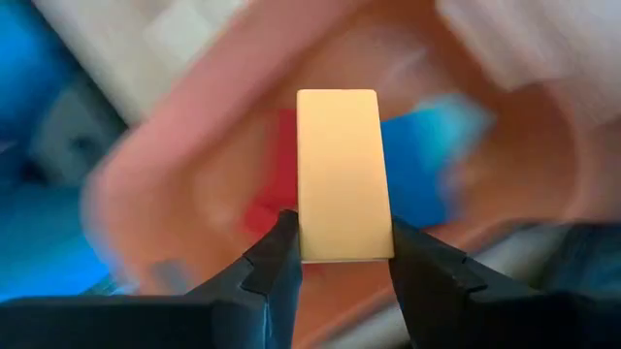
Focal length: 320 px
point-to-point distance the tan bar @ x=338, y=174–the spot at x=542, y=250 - 6.3 inches
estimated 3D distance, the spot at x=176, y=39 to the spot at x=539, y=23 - 8.3 inches
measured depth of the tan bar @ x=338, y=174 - 4.0 inches
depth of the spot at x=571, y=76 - 6.5 inches
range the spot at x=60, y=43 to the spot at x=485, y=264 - 12.8 inches
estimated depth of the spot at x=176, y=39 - 8.0 inches
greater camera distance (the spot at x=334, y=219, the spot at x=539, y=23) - the spot at x=539, y=23
